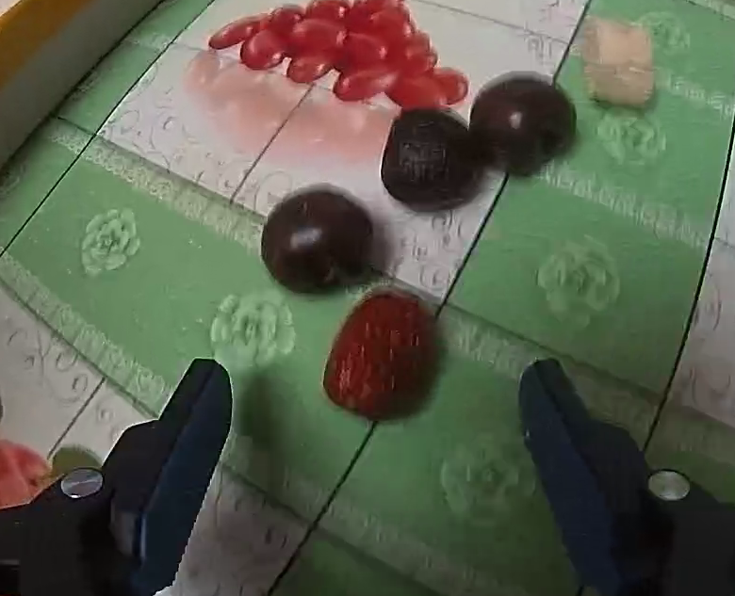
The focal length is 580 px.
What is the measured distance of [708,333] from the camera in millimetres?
123

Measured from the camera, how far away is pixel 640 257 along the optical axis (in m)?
0.133

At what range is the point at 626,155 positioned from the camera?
0.476 ft

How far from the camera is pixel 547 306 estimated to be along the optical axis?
133 millimetres

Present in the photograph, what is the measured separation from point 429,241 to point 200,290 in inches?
2.41

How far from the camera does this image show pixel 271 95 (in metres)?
0.173

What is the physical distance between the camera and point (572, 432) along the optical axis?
3.55 inches

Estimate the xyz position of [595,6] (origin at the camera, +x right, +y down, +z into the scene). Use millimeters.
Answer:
(79, -98, 169)

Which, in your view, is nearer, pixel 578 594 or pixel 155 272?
pixel 578 594

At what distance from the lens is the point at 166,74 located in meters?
0.186

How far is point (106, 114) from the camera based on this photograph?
18.4cm

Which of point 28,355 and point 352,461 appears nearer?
point 352,461

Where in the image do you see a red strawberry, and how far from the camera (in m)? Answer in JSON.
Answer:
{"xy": [381, 353], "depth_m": 0.119}

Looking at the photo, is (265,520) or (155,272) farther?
(155,272)

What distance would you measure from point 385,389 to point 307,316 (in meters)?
0.033

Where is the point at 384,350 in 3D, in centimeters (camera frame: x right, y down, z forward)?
(0.4, 1.1, 11.9)

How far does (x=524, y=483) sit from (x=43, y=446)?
121 mm

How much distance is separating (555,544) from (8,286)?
0.556ft
